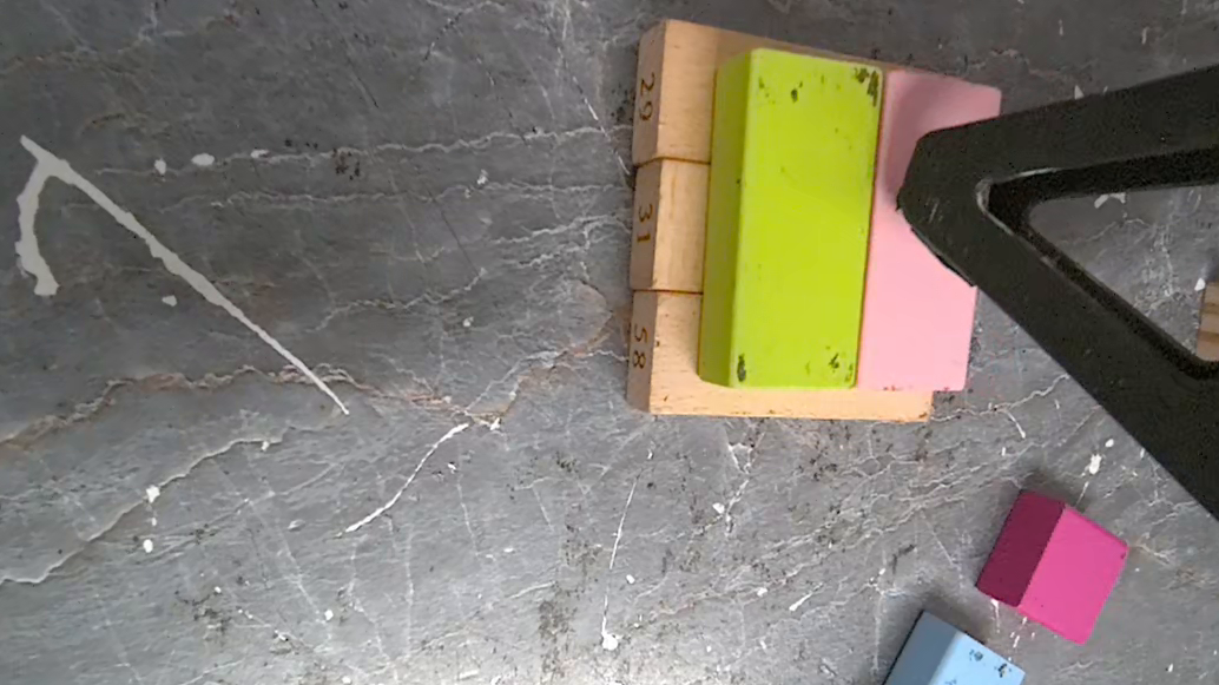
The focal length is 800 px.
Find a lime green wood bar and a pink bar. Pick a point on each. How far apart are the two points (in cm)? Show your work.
Lime green wood bar: pixel (795, 107), depth: about 15.3 cm
Pink bar: pixel (920, 304), depth: about 17.1 cm
Difference in the image plane: about 4.5 cm
Depth difference = 17.1 - 15.3 = 1.8 cm
Distance = sqrt(difference in the image plane^2 + depth difference^2) = sqrt(4.5^2 + 1.8^2) = 4.8 cm
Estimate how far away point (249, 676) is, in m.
0.166
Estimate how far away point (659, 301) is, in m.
0.167
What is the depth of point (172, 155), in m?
0.146
